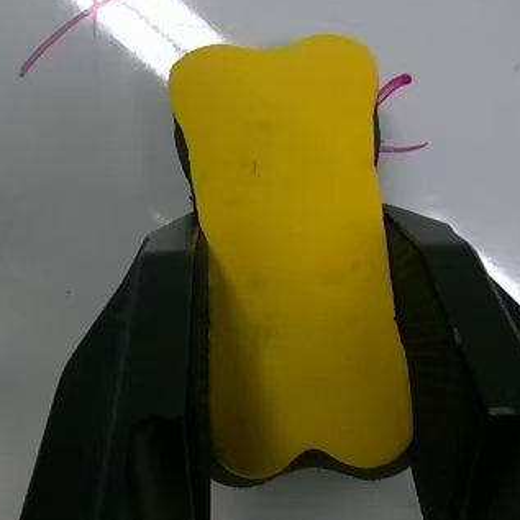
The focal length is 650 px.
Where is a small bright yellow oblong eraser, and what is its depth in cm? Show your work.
Location: (289, 261)
Edges: (270, 48), (311, 451)
Span in pixels = √((311 − 270)² + (451 − 48)²) = 405 px
Actual span ≈ 5.9 cm
Depth = focal length × actual span / span in pixels = 650 × 5.9 / 405 = 9.5 cm
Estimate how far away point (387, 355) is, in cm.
8.3
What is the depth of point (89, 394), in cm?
6.5
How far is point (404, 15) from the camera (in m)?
0.129
